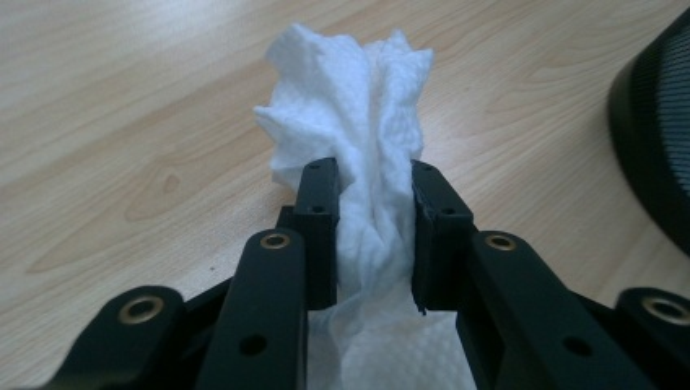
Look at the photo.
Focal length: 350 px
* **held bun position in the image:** Not found
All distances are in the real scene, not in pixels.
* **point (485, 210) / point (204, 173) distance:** 139 millimeters
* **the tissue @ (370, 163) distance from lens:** 106 millimeters
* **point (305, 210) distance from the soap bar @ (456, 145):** Not visible
